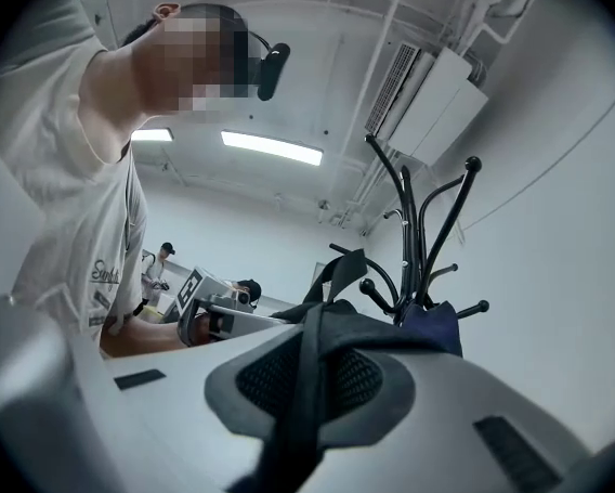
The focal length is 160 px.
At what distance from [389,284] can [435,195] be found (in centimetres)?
25.6

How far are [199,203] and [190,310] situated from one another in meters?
3.468

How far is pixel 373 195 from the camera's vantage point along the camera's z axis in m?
2.165

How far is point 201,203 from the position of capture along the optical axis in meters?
2.880

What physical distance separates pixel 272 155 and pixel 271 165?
0.174 metres

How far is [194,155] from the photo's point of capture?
237.6cm

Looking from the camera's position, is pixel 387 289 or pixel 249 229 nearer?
pixel 387 289

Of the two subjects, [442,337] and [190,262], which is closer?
[442,337]

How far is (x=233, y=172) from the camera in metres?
2.570

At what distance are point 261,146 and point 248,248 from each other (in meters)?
1.585

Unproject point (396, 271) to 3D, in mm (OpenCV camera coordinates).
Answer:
(1094, 309, 1832)

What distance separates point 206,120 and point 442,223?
10.749 ft

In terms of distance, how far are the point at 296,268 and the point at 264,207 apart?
50.75 inches

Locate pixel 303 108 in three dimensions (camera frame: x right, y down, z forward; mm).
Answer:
(-65, -1638, 1612)

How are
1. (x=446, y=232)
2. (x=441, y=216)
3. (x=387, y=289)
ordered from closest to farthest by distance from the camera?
(x=446, y=232)
(x=441, y=216)
(x=387, y=289)

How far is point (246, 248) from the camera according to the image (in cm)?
262.8

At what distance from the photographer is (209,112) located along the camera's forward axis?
1751 millimetres

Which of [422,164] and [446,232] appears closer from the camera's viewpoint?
[446,232]

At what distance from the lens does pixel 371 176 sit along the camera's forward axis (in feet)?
6.217

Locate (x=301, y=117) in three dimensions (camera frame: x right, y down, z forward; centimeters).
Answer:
(-9.1, -158.5, 170.9)

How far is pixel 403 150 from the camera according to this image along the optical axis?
1.259 metres

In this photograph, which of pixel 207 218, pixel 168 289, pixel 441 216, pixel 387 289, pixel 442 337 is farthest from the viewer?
pixel 207 218

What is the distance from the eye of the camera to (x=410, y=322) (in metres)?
0.186
